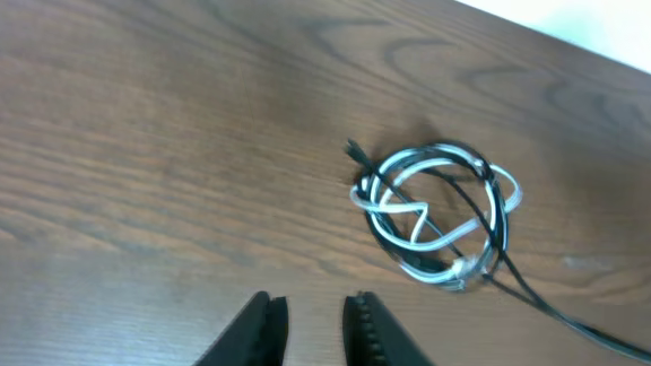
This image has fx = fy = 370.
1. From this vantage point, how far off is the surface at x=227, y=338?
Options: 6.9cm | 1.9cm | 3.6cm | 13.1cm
6.9cm
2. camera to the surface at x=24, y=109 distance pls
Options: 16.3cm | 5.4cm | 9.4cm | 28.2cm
28.2cm
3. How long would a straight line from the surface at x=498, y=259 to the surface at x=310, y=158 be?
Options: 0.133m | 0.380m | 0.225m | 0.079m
0.225m
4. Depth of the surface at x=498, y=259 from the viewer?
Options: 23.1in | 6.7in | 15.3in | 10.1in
15.3in
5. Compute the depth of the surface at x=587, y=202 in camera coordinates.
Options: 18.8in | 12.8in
18.8in
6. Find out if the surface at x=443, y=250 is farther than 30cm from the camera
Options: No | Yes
Yes
